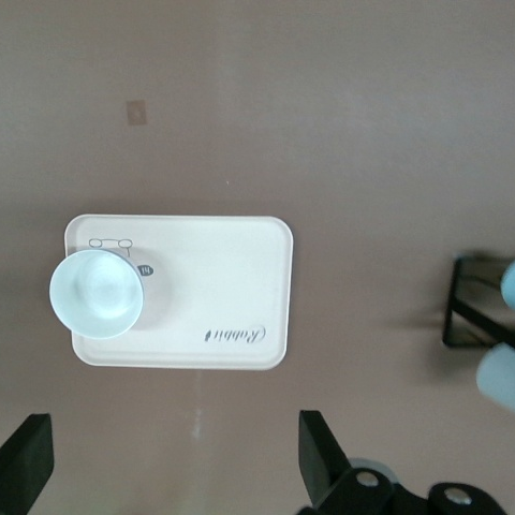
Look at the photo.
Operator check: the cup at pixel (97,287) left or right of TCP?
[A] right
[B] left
B
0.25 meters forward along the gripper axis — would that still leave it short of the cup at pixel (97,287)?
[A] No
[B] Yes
B
